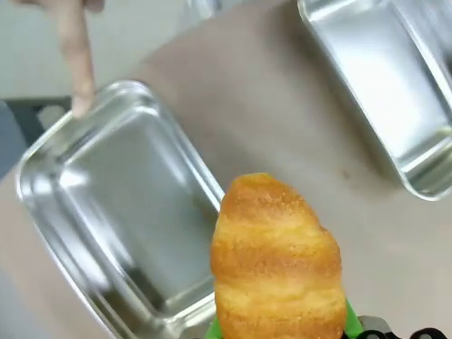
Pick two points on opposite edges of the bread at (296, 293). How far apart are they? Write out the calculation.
Actual size: about 4.3 cm
Edges: (216, 301), (342, 290)
Size in the image = sqrt((342 - 216)^2 + (301 - 290)^2) = 126 px
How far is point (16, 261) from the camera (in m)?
0.25
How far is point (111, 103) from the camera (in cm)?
19.9
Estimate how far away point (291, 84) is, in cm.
25.0
